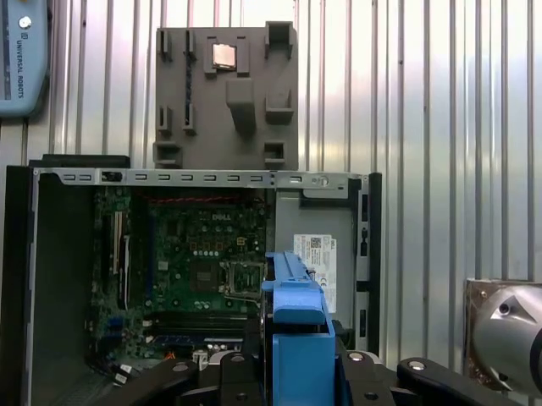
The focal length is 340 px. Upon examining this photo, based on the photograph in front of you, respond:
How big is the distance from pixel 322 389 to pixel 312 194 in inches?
8.77

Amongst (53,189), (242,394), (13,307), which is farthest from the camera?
(53,189)

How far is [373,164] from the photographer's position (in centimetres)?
50.2

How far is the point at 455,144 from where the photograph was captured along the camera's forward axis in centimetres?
50.4

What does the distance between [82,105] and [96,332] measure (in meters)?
0.331

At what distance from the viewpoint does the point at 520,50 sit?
0.510 meters

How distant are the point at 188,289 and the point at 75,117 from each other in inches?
12.05

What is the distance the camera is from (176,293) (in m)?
0.470

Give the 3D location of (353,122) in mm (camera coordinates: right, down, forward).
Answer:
(127, -127, 503)

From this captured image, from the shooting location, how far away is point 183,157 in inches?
19.09

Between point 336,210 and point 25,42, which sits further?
point 25,42

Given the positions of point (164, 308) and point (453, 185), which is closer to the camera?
point (164, 308)

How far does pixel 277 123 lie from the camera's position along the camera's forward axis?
1.598 ft

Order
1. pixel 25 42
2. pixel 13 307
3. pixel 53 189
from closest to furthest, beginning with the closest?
pixel 13 307
pixel 53 189
pixel 25 42

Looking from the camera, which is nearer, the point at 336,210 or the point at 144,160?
the point at 336,210

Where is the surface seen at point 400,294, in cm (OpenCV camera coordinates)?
(19.4, 13.0, 49.6)

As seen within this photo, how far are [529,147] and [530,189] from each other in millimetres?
63

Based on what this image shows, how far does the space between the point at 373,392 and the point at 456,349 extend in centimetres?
50.0

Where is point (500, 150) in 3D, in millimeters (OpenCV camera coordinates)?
(352, -85, 505)

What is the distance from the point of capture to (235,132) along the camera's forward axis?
49.1cm

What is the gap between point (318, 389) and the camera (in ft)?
0.381

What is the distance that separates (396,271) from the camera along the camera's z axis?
497 millimetres

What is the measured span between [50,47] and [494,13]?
2.221 feet
